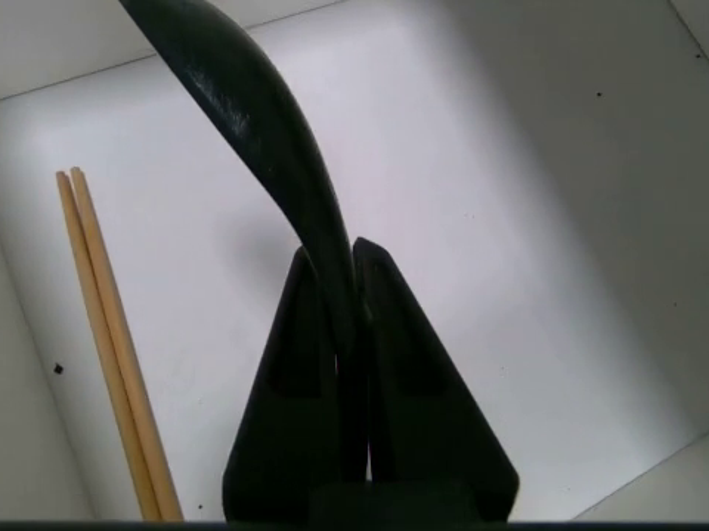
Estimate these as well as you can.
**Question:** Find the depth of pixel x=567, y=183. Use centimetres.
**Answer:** 25.7 centimeters

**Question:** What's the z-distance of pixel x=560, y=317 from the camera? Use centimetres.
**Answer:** 24.0 centimeters

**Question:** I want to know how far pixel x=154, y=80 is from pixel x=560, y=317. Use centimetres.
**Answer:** 22.8 centimeters

